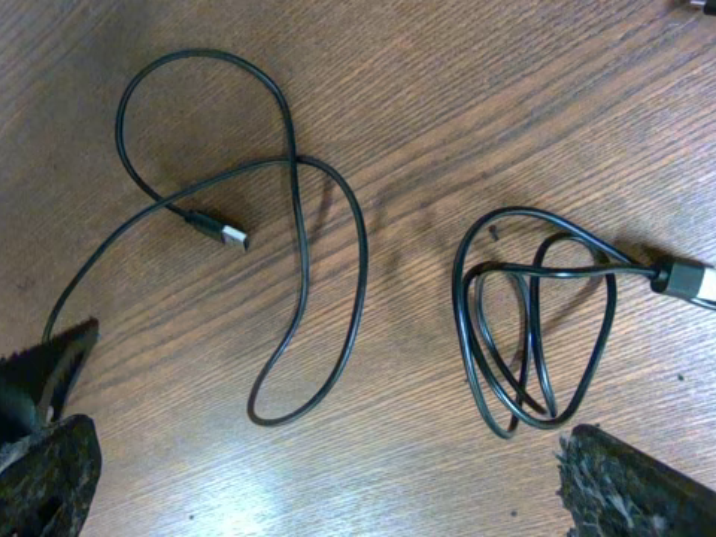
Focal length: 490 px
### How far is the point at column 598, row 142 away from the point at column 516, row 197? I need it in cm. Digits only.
3.6

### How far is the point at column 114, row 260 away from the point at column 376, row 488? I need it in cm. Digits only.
19.3

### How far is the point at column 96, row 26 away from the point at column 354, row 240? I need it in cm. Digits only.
17.2

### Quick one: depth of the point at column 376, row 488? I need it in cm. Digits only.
25.8

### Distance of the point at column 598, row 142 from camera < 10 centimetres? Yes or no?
No

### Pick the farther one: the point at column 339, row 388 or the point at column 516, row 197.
point at column 339, row 388

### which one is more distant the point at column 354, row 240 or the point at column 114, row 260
point at column 114, row 260

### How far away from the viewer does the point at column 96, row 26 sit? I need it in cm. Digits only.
23.9

